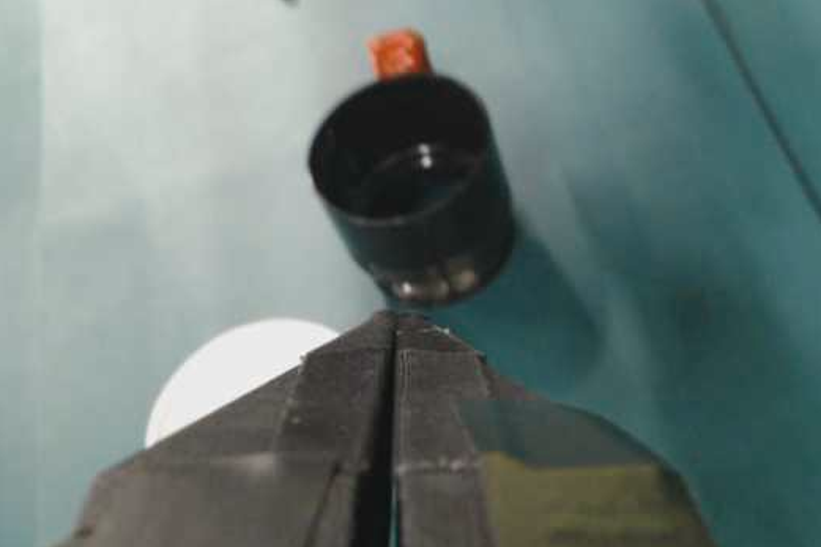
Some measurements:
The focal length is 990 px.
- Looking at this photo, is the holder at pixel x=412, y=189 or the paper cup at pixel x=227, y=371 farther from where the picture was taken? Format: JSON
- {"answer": "holder"}
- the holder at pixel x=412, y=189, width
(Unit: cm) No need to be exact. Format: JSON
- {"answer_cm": 7}
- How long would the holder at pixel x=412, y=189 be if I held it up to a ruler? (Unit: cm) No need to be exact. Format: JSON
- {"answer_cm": 9}
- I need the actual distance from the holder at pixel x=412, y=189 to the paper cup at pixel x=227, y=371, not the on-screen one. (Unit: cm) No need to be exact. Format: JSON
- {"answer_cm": 13}
